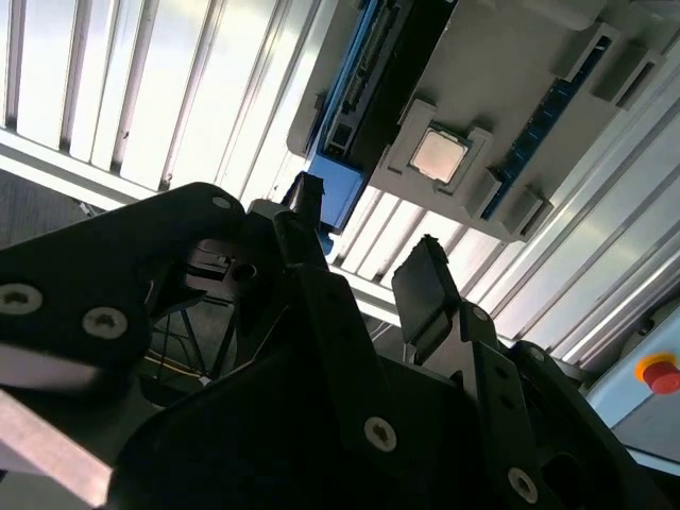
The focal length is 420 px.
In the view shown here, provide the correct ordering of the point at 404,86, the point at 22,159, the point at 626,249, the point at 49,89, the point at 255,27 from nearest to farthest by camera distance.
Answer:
the point at 404,86 < the point at 255,27 < the point at 49,89 < the point at 22,159 < the point at 626,249

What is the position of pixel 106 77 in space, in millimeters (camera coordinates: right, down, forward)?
(-168, -128, 303)

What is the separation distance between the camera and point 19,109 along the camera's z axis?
317mm

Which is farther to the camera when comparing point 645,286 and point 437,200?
point 645,286

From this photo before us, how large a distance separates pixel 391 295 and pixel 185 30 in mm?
272

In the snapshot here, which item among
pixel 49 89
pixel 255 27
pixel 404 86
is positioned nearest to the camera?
pixel 404 86

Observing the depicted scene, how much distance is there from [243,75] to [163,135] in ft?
0.27

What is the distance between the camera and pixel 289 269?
0.09m

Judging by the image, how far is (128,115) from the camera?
320 mm

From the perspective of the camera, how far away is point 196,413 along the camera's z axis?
62mm

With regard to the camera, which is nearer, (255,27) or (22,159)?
(255,27)

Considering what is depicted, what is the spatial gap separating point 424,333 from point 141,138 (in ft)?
0.95

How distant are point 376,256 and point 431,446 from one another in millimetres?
304

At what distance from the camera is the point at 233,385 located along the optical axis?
69 mm

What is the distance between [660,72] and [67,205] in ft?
4.83

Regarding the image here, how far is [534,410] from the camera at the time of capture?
4.09 inches

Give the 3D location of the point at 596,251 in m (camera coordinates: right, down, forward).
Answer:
(0.227, -0.002, 0.368)

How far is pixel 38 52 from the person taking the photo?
0.968ft

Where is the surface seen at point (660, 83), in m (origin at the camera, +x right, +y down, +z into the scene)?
(0.227, -0.120, 0.294)

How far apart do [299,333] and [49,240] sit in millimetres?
47

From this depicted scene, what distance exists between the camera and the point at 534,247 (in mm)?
367

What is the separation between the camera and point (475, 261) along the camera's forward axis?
377 mm

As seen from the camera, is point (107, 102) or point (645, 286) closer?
point (107, 102)
